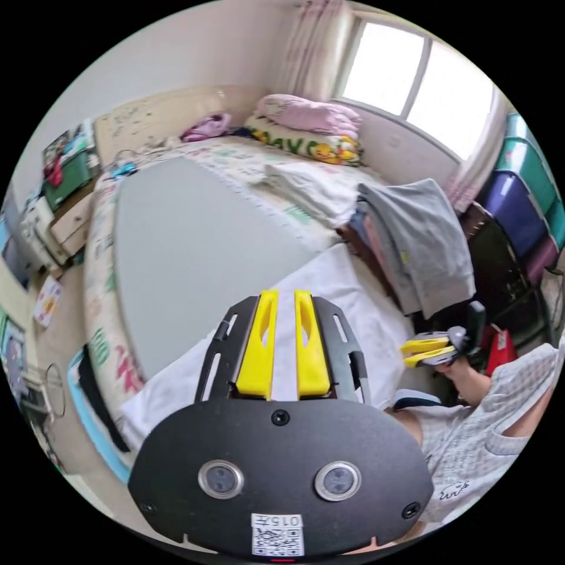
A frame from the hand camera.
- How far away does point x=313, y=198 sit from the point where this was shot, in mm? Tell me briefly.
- The depth of point x=313, y=198 is 578mm.
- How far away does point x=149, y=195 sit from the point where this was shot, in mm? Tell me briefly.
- The depth of point x=149, y=195 is 534mm.
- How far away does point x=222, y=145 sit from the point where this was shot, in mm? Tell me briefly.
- The depth of point x=222, y=145 is 1026mm.
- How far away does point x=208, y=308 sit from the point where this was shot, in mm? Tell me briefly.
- The depth of point x=208, y=308 is 325mm.
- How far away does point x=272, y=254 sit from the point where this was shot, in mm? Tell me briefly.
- The depth of point x=272, y=254 is 429mm.
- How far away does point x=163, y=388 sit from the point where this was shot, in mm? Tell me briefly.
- The depth of point x=163, y=388 is 226mm.
